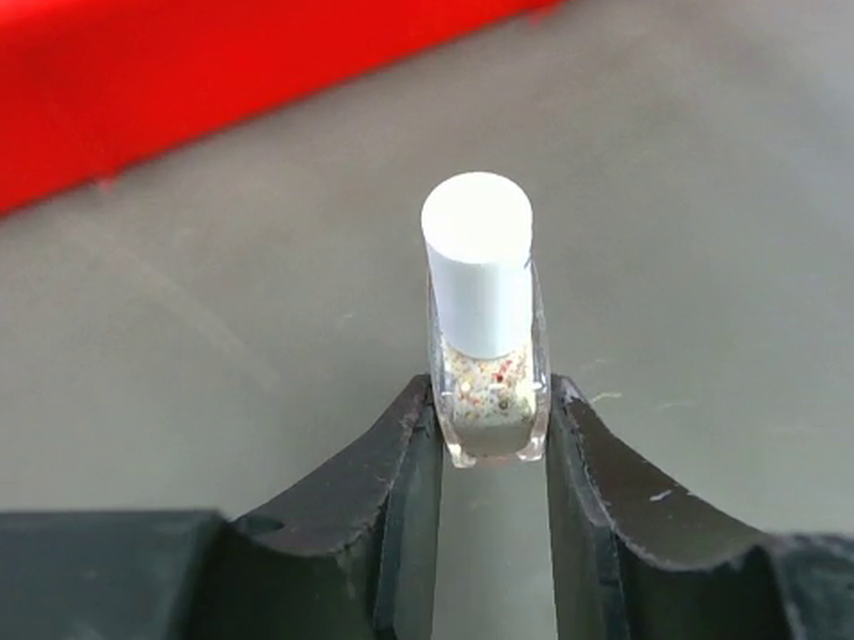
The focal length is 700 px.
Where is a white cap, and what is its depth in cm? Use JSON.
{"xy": [478, 214], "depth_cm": 9.8}
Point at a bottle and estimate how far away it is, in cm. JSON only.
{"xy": [487, 320], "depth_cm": 10.7}
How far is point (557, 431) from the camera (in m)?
0.117
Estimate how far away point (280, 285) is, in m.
0.198
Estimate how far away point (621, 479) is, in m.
0.092
